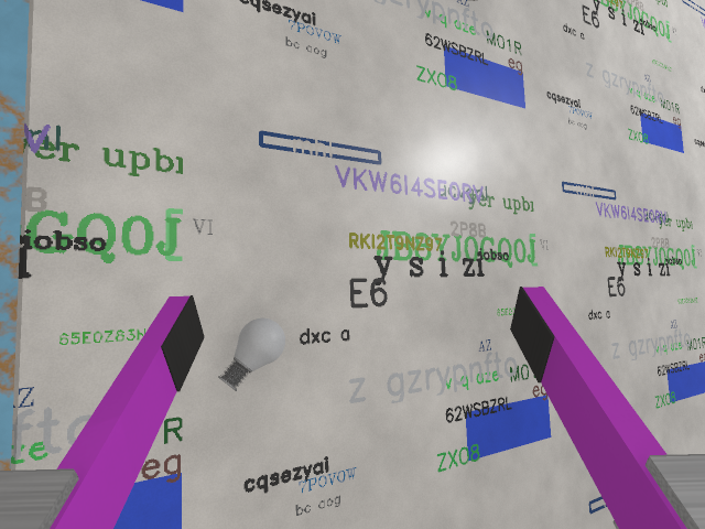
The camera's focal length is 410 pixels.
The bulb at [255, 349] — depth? 19.8 centimeters
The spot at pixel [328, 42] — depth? 26.1 centimeters
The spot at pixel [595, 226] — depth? 37.8 centimeters
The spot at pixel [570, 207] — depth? 36.3 centimeters
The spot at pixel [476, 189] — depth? 31.0 centimeters
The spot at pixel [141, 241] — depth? 19.9 centimeters
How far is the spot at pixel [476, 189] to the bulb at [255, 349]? 20.6 centimeters
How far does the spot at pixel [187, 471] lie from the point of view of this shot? 19.9 centimeters
